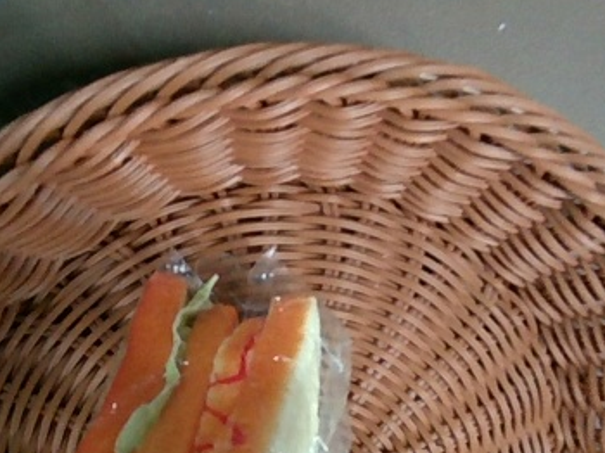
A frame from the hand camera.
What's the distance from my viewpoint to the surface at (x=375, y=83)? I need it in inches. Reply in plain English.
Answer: It's 7.0 in away.
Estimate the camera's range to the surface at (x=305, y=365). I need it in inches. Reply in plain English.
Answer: The surface at (x=305, y=365) sits about 6.7 in away.
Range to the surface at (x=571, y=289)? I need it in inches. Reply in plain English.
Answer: Maybe 8.8 in.
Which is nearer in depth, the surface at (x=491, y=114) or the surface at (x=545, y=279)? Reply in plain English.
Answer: Closer: the surface at (x=491, y=114)
